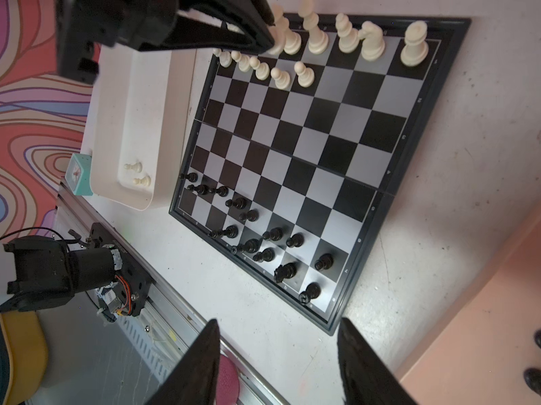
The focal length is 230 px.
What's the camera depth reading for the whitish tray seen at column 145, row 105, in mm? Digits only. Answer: 387
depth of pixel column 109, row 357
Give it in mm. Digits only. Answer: 420
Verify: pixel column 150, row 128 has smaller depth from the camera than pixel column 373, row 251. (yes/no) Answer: no
